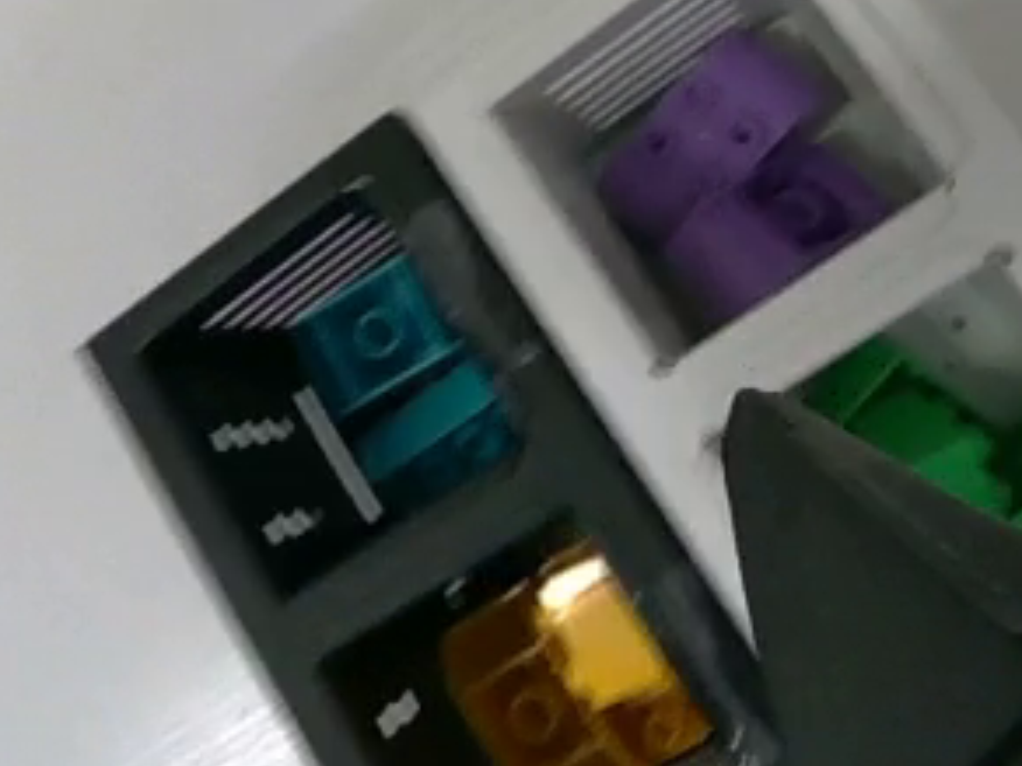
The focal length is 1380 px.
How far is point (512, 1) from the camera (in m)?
0.461
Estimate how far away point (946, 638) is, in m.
0.091
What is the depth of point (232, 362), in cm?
40.6
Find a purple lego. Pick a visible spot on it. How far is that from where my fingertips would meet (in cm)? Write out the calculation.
Where the fingertips would meet: pixel (330, 422), depth ≈ 14.9 cm
Purple lego: pixel (708, 134), depth ≈ 37.3 cm
Forward = object depth − fingertip depth = 37.3 − 14.9 = 22.4 cm
Right of the fingertips ≈ 9.4 cm
Down from the fingertips ≈ -4.9 cm
Distance = √(forward² + right² + down²) = √(22.4² + 9.4² + (-4.9)²) = 24.8 cm
